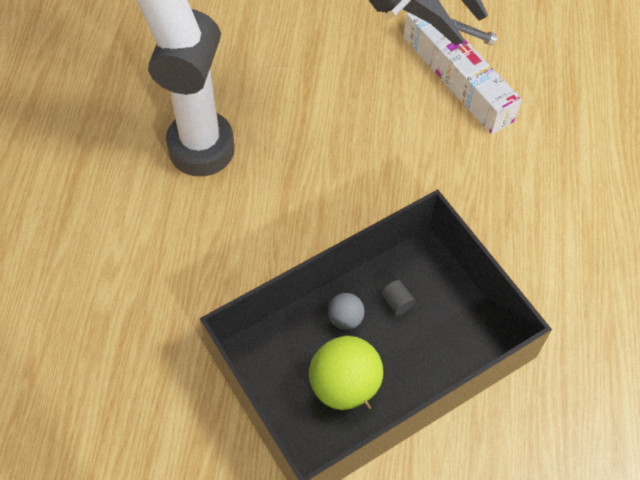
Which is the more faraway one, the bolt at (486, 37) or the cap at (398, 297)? the cap
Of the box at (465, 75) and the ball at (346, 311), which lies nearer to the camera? the ball
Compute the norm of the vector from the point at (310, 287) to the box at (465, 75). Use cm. 33.9cm
